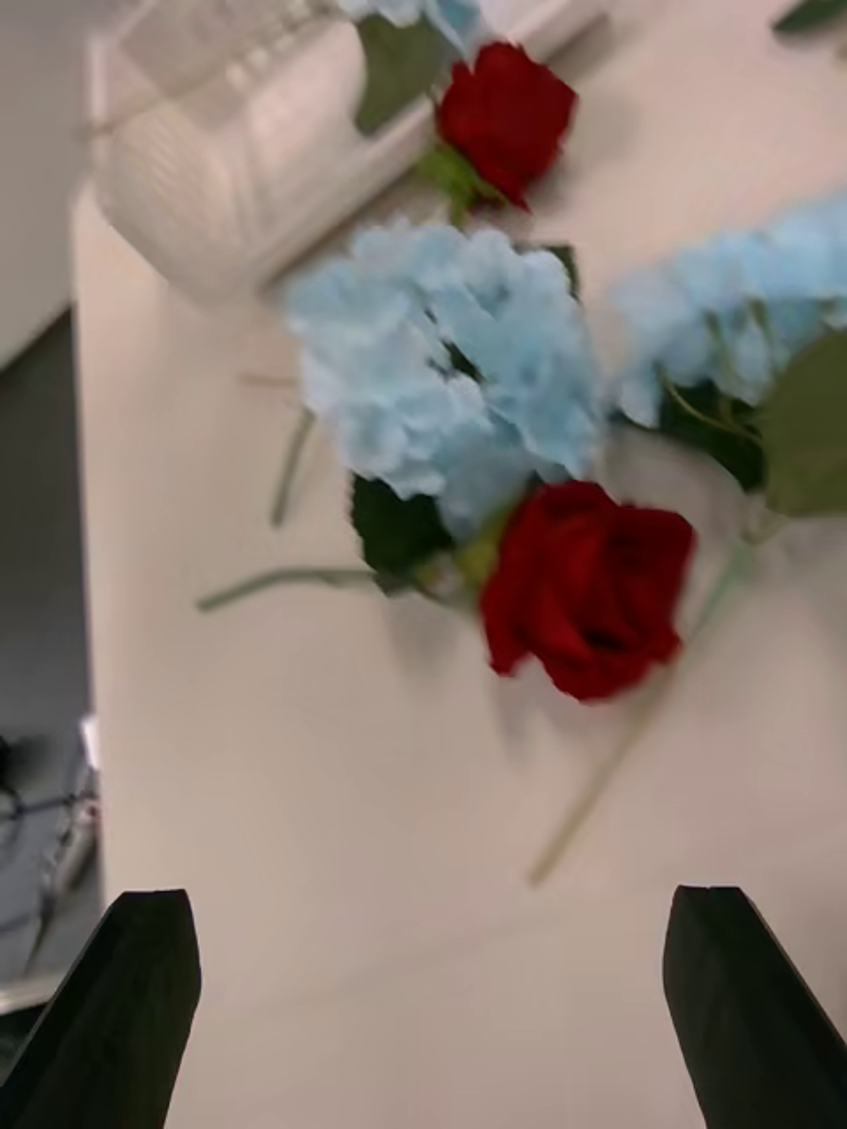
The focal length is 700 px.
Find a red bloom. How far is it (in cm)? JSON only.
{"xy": [599, 593], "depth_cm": 25.2}
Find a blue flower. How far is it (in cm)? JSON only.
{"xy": [457, 371], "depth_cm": 32.0}
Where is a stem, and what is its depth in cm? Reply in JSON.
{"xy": [336, 577], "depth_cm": 40.7}
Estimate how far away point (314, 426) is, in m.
0.460
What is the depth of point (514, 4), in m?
0.482
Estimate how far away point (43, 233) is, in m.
2.238
